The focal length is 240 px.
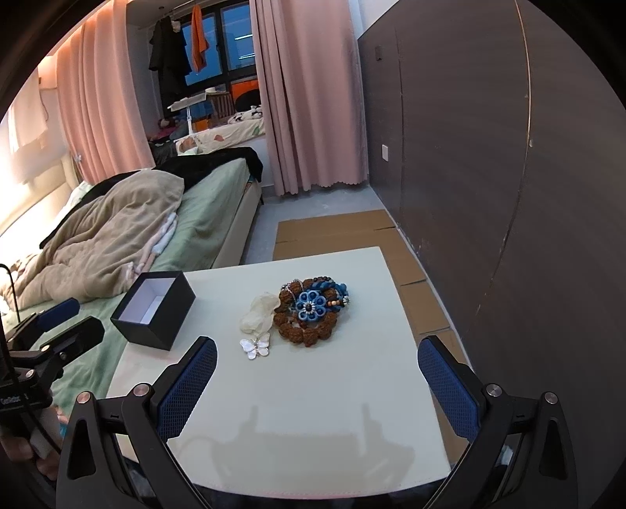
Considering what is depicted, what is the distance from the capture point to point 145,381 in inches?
9.88

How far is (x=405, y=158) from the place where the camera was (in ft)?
3.293

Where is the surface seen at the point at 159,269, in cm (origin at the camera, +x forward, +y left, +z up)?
(48.4, 37.2, 0.1)

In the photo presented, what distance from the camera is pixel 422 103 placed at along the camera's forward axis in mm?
687

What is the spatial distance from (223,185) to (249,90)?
5.740ft

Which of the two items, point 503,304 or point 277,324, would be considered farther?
point 503,304

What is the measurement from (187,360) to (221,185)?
99.6 centimetres

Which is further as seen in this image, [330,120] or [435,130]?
[330,120]

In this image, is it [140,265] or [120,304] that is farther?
[140,265]

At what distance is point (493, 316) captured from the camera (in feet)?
1.708

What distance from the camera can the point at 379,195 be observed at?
158.5 centimetres

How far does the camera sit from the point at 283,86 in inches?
48.18

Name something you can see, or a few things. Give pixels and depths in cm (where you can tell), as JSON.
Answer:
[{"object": "bed", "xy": [204, 219], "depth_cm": 71.9}, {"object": "open black box", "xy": [154, 314], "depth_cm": 27.2}, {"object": "white shell flower", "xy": [258, 311], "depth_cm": 32.5}, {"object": "white table", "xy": [313, 431], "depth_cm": 20.3}, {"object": "dark panelled wall", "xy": [489, 157], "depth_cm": 44.1}, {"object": "brown bead bracelet", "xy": [309, 332]}]

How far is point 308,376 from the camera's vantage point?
25.3 cm

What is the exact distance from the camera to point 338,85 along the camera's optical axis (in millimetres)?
1237

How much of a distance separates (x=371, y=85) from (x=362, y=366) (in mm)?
1581

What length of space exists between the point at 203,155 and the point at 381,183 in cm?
112.8

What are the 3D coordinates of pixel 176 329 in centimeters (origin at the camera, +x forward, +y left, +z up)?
(31.8, 21.5, -9.2)
